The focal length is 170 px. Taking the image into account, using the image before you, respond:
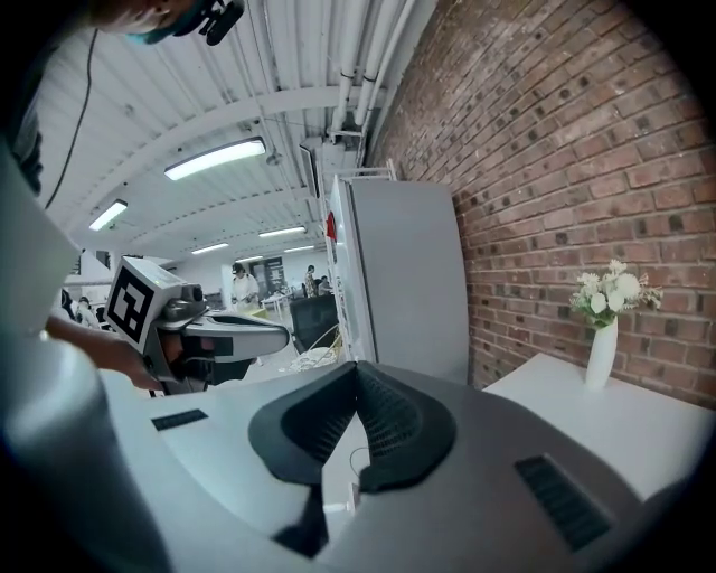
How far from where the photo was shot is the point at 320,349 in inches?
60.63

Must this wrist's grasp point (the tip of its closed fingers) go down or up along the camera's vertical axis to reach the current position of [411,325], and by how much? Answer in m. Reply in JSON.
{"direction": "down", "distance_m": 0.126}

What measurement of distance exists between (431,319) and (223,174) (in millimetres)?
3334

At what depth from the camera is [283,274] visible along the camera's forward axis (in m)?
4.111

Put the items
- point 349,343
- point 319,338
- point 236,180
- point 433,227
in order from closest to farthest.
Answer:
point 433,227 < point 349,343 < point 319,338 < point 236,180

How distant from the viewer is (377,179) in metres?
1.288

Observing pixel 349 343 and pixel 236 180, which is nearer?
pixel 349 343

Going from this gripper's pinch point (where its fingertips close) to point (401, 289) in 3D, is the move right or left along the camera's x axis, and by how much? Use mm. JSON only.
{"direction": "right", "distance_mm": 183}

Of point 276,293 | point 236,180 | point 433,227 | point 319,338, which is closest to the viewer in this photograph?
point 433,227

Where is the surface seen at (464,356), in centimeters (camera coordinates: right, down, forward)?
(56.3, 38.7, 76.4)

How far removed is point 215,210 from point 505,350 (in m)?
4.768

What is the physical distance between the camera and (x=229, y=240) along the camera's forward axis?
12.982ft

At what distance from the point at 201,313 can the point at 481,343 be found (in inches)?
41.71

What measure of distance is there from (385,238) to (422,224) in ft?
0.625

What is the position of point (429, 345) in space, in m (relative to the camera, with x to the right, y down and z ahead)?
(0.324, 0.284, 0.712)

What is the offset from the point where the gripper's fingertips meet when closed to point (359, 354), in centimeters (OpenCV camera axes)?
(1.6, 28.9, 66.9)

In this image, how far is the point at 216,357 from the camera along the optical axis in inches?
4.69

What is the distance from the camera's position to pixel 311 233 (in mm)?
4126

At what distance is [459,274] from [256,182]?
3389 millimetres

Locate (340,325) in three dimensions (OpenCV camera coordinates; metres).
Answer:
(-0.125, 0.307, 1.206)

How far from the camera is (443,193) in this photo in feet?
2.326

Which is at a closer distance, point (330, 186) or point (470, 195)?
point (470, 195)

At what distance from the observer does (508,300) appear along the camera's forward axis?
578 millimetres

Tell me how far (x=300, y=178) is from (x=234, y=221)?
215.1cm

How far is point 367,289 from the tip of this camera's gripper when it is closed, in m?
0.545

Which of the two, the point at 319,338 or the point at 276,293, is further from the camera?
the point at 276,293

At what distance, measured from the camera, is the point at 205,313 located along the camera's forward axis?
0.151m
